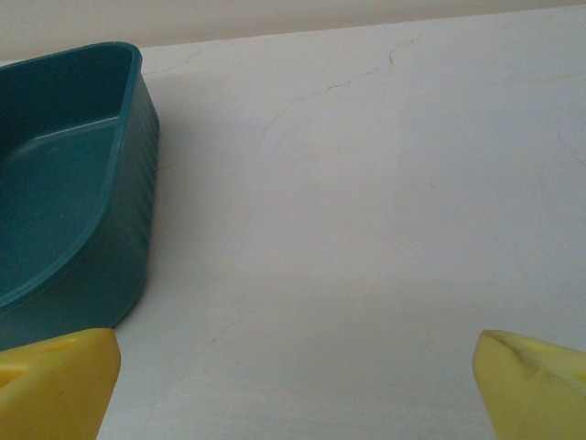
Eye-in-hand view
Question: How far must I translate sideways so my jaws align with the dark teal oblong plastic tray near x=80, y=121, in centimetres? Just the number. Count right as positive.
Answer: -19.3

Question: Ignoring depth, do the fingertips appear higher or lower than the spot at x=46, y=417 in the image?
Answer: higher

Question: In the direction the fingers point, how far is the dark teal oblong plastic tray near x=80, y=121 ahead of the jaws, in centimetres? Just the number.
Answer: 25.5

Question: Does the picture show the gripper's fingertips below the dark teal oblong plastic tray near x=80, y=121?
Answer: yes

